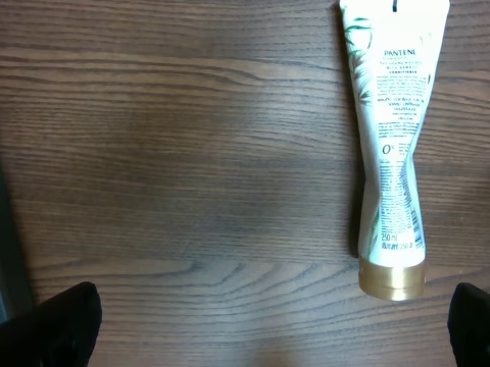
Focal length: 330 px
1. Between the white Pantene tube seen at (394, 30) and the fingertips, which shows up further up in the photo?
the white Pantene tube seen at (394, 30)
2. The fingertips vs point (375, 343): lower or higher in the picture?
higher
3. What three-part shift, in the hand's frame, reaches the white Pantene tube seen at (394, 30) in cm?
right 8.4 centimeters, then up 6.8 centimeters, then forward 17.4 centimeters
